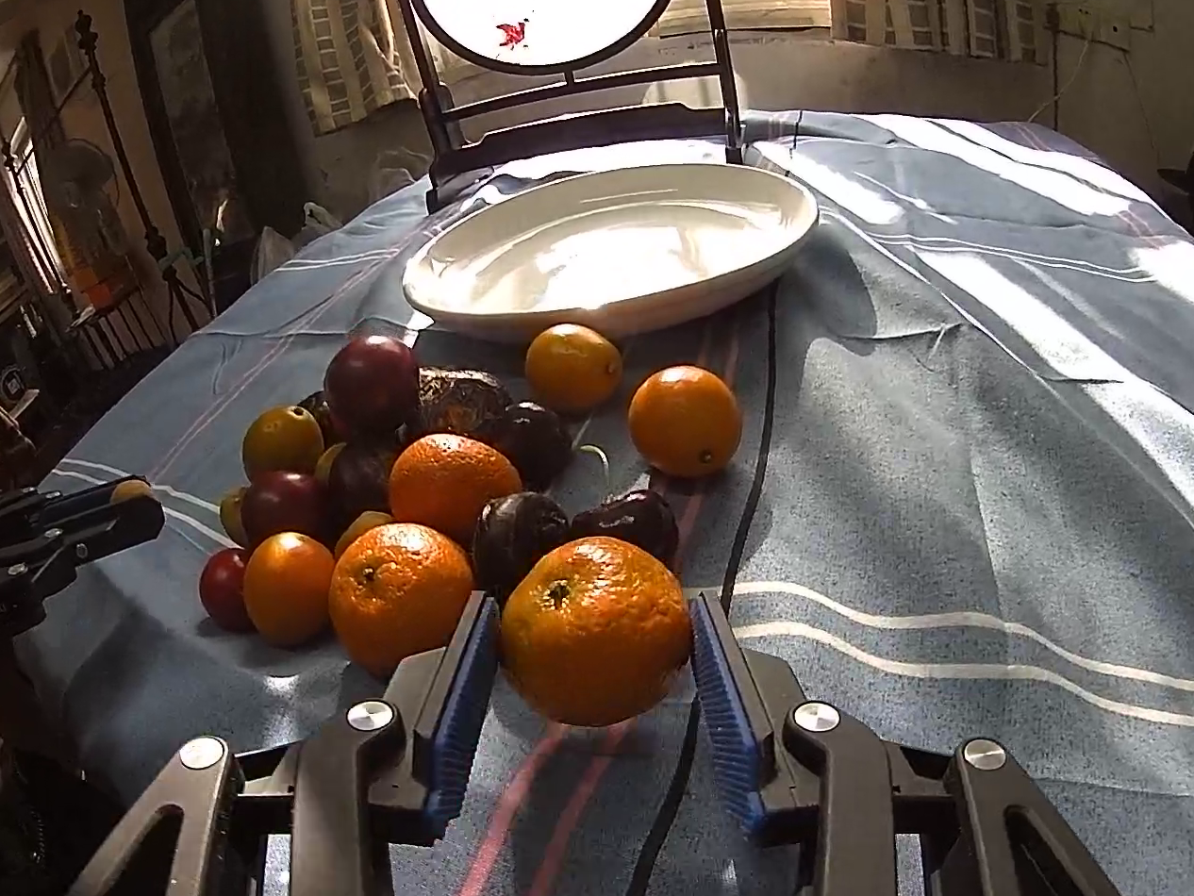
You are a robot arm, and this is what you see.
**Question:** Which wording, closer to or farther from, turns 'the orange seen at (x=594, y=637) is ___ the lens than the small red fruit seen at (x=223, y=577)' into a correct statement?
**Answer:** Closer to.

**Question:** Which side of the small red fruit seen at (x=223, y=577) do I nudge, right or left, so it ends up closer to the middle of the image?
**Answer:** Left.

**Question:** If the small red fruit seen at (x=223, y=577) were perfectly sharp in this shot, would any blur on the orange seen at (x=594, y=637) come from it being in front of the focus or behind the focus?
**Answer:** In front of the focus.

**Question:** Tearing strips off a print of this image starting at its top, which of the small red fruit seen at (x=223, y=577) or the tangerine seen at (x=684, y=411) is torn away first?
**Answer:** The tangerine.

